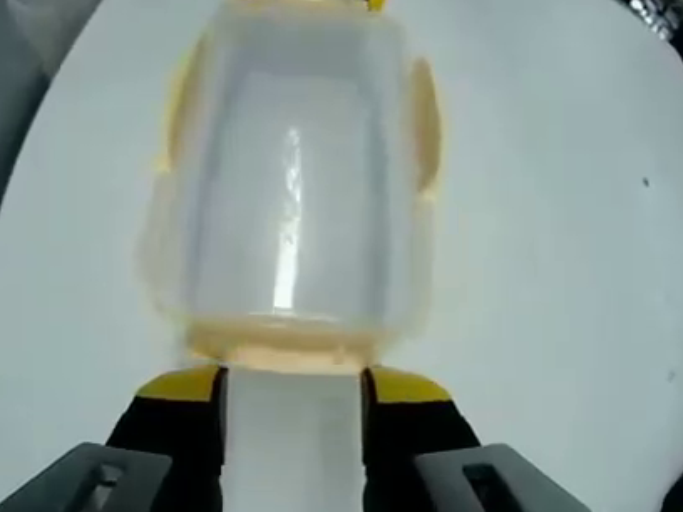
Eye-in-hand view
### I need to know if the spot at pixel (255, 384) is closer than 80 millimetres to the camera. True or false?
false

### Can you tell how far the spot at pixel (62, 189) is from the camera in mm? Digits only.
175

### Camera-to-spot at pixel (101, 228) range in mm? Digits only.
176

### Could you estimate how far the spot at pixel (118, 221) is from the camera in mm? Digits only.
179

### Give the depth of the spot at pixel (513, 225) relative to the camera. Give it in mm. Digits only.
225

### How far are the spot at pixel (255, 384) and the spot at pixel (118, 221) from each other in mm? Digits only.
123

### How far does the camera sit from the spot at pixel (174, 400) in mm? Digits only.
79

